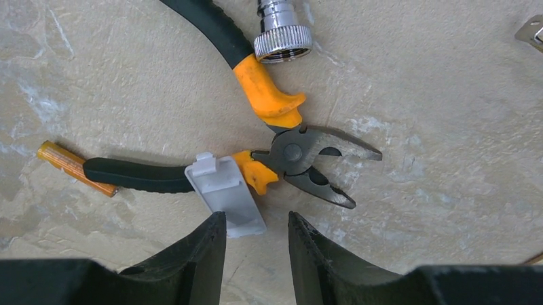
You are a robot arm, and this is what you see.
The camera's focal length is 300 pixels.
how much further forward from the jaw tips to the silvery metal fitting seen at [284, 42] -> Approximately 1.0 in.
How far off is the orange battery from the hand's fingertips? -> Approximately 4.0 in.
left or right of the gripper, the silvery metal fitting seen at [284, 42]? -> Right.
